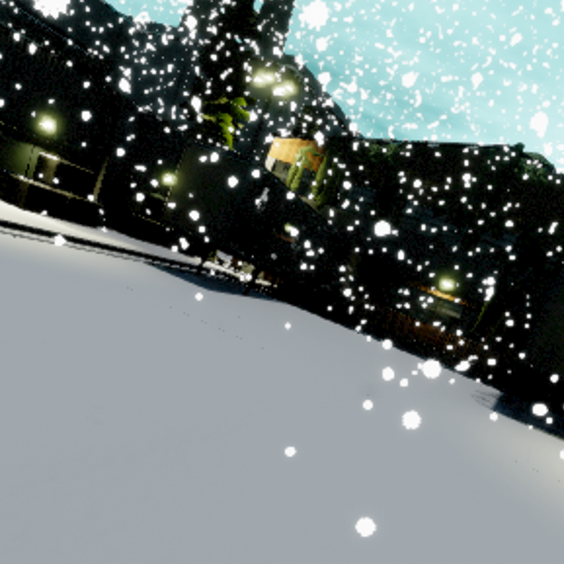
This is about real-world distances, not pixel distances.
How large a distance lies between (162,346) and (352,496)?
456 cm

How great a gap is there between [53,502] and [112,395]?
2.62m

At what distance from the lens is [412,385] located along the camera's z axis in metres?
16.0

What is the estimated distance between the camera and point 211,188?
2081 cm

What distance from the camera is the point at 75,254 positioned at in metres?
16.7

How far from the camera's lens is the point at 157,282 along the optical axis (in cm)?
1752

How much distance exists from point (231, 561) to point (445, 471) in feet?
17.5

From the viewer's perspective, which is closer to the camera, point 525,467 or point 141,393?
point 141,393

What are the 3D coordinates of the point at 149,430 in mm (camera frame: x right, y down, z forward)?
(-1268, 1423, 5714)

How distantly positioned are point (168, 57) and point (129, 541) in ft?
195

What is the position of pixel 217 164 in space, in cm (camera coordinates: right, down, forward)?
(-213, -354, 2087)

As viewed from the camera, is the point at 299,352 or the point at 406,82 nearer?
the point at 406,82

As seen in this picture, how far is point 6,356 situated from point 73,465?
2410mm

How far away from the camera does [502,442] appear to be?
496 inches

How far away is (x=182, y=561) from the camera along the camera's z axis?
3.63 meters

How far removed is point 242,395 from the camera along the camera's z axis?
843 cm

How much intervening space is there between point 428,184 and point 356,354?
17.8m

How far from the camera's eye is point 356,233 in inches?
1365

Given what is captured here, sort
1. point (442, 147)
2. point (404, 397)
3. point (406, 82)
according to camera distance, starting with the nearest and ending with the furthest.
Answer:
point (406, 82) → point (404, 397) → point (442, 147)

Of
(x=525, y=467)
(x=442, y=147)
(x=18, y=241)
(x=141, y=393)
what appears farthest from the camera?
(x=442, y=147)

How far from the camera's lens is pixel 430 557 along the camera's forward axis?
17.2ft

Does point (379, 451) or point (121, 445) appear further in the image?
point (379, 451)

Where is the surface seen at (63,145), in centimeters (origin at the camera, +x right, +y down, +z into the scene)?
(-799, -476, 2340)
